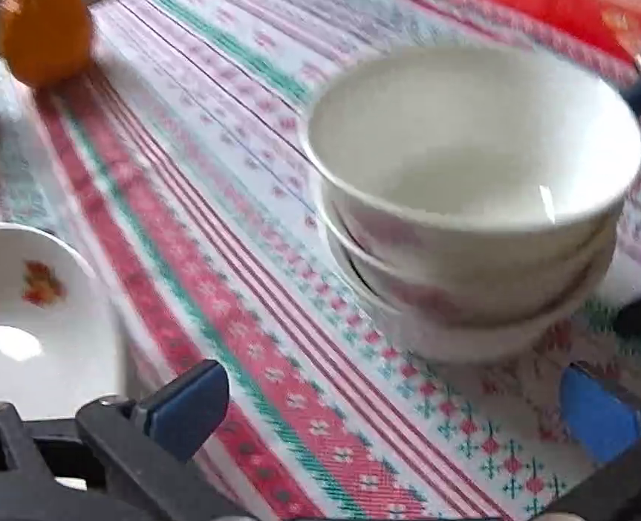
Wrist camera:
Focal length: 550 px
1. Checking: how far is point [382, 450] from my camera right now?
198 mm
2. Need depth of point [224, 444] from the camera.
206 mm
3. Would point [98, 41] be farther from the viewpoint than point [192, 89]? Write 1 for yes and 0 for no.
1
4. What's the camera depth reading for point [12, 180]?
329 mm
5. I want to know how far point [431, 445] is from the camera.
196 mm
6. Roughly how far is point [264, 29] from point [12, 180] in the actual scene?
231 mm
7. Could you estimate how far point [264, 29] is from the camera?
425 mm
